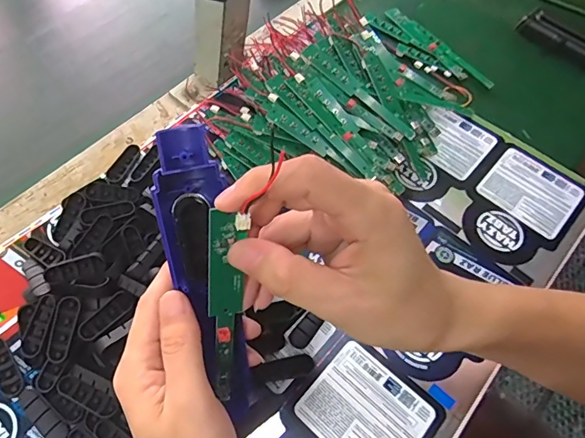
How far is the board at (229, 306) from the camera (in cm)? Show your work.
Edge pixels: (230, 213), (220, 400)
Real size: about 10.3 cm
Size in pixels = sqrt((230 - 220)^2 + (400 - 213)^2) = 187 px
Focal length: about 450 px
Distance from the camera = focal length * real size / size in pixels = 450 * 10.3 / 187 = 24.8 cm
